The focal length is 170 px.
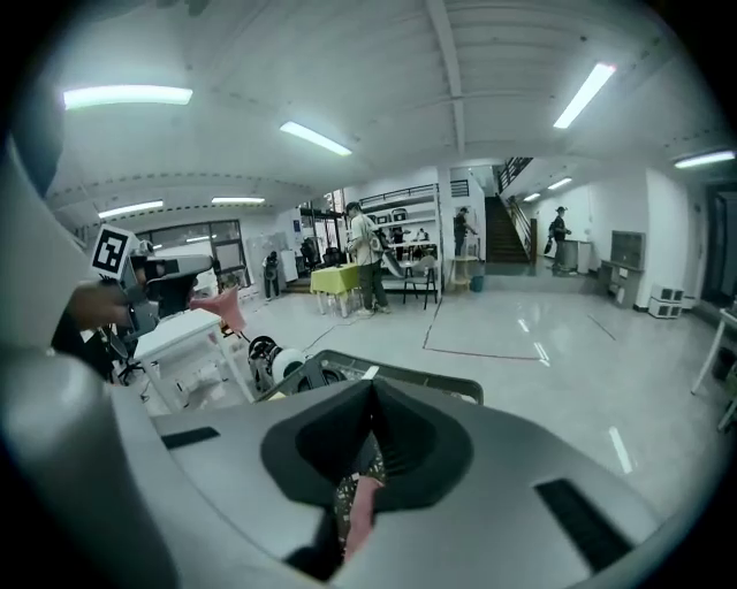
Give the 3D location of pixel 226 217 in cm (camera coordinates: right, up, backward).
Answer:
(-425.6, 226.0, -393.6)

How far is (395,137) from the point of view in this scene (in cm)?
233.6

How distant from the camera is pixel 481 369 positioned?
4.146 ft

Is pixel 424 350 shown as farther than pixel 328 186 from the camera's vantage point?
No

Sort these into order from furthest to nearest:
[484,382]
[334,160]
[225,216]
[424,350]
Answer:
[225,216]
[334,160]
[424,350]
[484,382]

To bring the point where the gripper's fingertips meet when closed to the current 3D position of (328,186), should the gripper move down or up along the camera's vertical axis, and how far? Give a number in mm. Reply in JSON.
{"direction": "up", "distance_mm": 2815}

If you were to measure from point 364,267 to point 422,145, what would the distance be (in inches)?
104.16

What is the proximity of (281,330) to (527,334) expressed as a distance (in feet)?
10.964

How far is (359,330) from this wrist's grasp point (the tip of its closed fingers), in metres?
2.211

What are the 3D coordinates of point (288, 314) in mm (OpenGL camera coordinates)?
(-1650, -379, -3214)

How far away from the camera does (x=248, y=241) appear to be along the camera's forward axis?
14.545 ft

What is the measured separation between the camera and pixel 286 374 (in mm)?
1139

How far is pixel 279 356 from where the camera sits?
45.10 inches

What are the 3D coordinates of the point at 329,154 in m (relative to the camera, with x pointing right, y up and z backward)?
(-0.791, 2.623, -2.670)

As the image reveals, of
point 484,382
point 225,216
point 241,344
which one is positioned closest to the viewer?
point 484,382

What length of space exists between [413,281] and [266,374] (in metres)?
2.325

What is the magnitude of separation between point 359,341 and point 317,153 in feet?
10.694

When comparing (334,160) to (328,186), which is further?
(328,186)

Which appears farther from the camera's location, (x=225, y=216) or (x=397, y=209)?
(x=225, y=216)

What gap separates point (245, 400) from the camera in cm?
125.5

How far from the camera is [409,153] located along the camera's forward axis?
293.2 centimetres

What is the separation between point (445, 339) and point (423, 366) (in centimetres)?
49.4

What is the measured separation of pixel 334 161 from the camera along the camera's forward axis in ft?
9.745

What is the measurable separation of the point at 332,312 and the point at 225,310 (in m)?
1.694

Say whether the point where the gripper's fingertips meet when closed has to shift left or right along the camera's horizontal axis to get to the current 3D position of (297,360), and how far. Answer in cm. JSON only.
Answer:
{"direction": "left", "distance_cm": 55.7}

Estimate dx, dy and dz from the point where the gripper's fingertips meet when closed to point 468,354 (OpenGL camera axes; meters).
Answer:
(0.915, -0.513, -1.380)

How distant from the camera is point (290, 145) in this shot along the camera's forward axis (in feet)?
6.945
